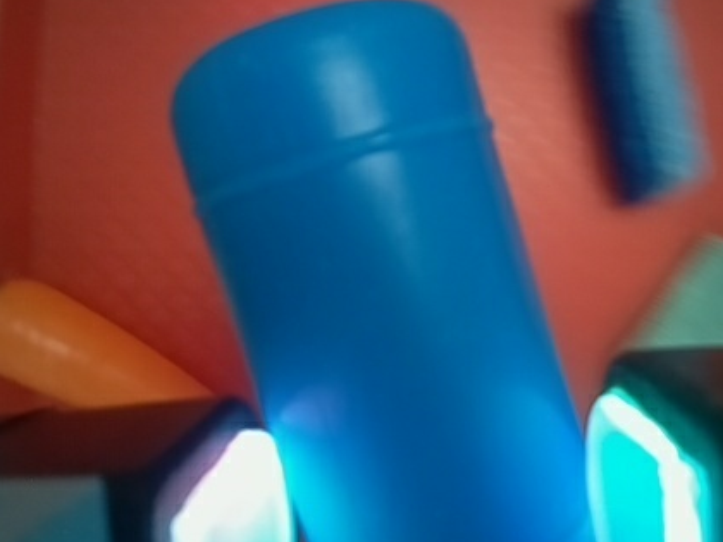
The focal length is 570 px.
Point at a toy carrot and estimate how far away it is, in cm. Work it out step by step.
Pixel: (30, 332)
Edge pixels: (25, 383), (67, 297)
Span in pixels = √((67 − 25)² + (383 − 297)²) = 96 px
Actual span ≈ 2.7 cm
Depth = focal length × actual span ÷ span in pixels = 570 × 2.7 ÷ 96 = 16.0 cm
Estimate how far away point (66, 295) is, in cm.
17.5
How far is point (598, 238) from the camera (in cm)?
18.9
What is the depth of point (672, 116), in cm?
16.2
